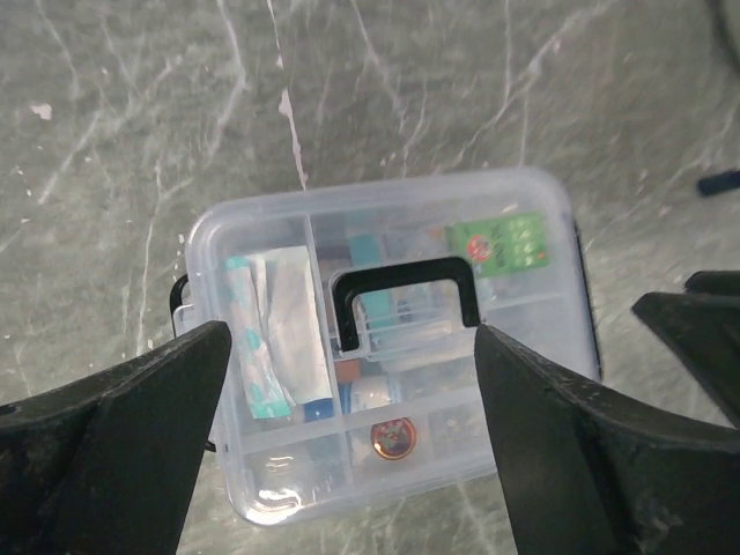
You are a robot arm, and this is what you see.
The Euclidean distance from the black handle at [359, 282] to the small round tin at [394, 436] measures 92 millimetres.
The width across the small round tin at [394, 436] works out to 25 millimetres.
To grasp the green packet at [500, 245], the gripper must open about 33 millimetres.
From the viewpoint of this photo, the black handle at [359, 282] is 236 millimetres away.
